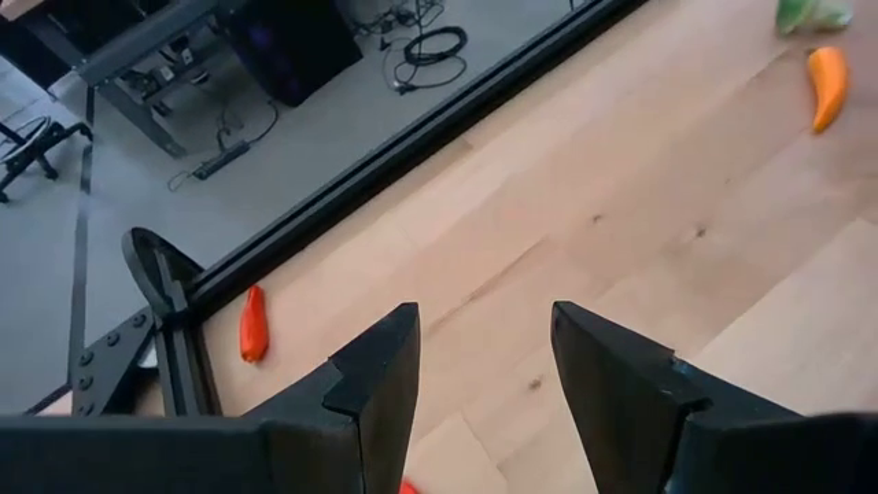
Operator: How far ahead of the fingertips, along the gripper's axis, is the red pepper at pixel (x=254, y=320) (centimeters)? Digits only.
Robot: 14.5
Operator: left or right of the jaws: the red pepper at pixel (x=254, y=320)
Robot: left
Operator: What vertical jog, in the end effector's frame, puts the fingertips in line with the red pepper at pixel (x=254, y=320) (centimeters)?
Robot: down: 7.8
